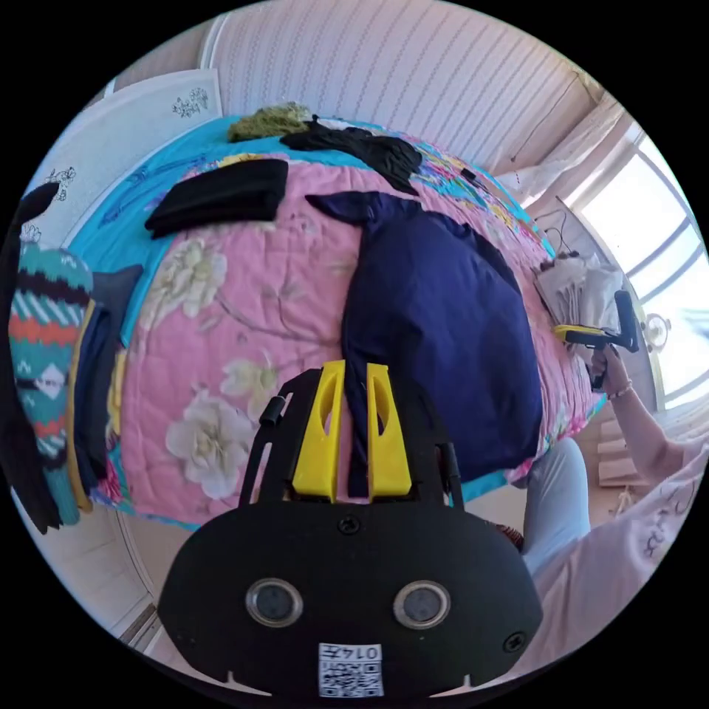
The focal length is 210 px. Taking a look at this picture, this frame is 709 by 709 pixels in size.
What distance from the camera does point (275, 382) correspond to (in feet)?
0.80

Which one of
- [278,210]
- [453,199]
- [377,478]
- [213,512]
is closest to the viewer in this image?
[377,478]

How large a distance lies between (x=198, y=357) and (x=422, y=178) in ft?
3.19

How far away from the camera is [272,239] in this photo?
1.068 feet

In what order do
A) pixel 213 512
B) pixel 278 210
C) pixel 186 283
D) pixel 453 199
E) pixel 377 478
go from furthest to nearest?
pixel 453 199 → pixel 278 210 → pixel 186 283 → pixel 213 512 → pixel 377 478

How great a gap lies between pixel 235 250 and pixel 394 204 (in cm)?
39.5

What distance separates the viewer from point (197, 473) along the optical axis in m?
0.18

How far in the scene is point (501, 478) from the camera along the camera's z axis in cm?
34.4

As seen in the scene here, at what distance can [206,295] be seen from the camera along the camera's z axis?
25.5 centimetres

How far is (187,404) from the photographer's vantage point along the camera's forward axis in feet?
0.66

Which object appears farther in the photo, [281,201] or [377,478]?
[281,201]

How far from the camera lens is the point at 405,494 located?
0.195ft

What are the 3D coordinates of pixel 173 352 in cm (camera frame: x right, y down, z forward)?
(-24.8, -1.2, 21.3)

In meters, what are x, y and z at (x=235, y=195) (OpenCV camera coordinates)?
(-0.234, -0.316, 0.277)

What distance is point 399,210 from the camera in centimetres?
43.6

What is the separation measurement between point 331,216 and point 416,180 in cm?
51.0

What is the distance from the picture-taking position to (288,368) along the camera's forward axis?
0.832ft

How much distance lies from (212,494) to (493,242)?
0.95m

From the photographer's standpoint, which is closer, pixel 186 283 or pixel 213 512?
pixel 213 512

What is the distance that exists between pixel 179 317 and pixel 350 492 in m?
0.34

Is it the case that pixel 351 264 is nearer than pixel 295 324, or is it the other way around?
pixel 295 324

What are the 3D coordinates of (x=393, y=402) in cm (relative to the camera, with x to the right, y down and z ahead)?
(1.6, 1.9, 9.1)

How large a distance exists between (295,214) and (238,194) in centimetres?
12.7
